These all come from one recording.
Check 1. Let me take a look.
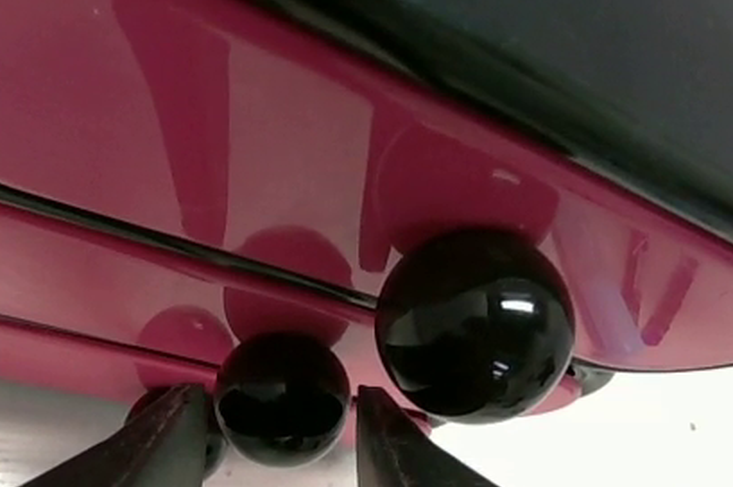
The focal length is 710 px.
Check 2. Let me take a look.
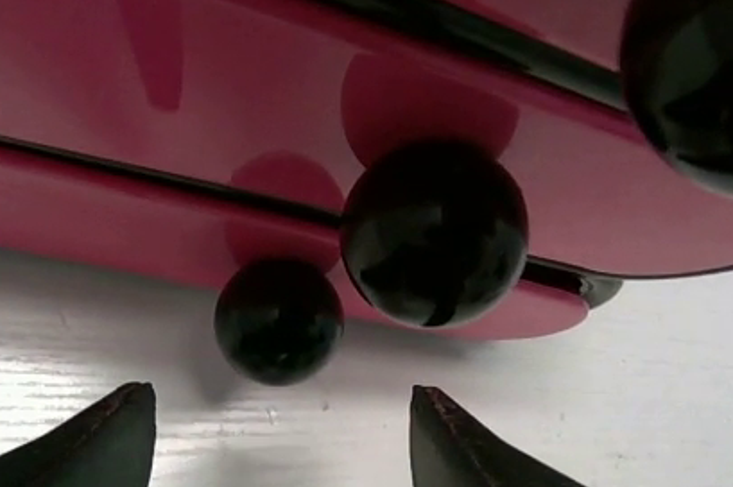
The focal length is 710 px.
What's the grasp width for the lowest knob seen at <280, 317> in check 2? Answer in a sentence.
The real width of the lowest knob seen at <280, 317> in check 2 is roughly 2.8cm.

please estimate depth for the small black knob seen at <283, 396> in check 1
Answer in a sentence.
Judging by eye, the small black knob seen at <283, 396> in check 1 is 14.5cm from the camera.

